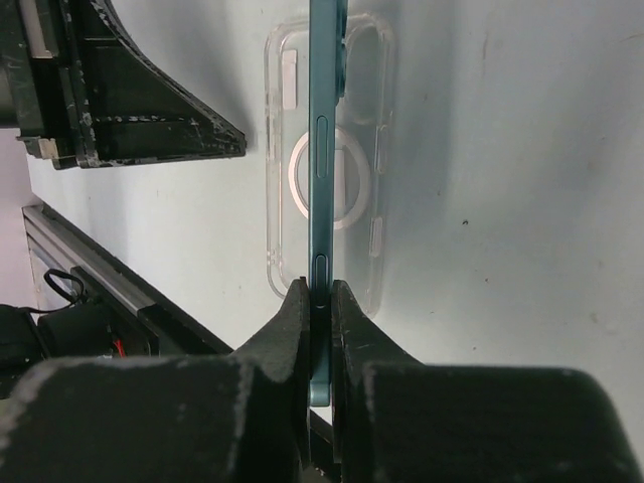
Input: Which one is more distant from the lens: the spot at pixel (271, 342) or the spot at pixel (533, 280)?
Output: the spot at pixel (533, 280)
Input: Say how far the spot at pixel (485, 159) is from the spot at pixel (541, 91). (Unit: cm)
Output: 3.1 cm
Input: Would you say the spot at pixel (346, 160) sits under 10 cm away from the camera?
Output: no
Input: What's the depth of the spot at pixel (485, 159) in this frame? (Unit: cm)
Output: 15.8 cm
Input: In this image, is the spot at pixel (445, 89) over 7 cm away from the camera?
Output: yes
Input: How far back from the lens is the spot at pixel (275, 181)? (Unit: cm)
Output: 23.8 cm
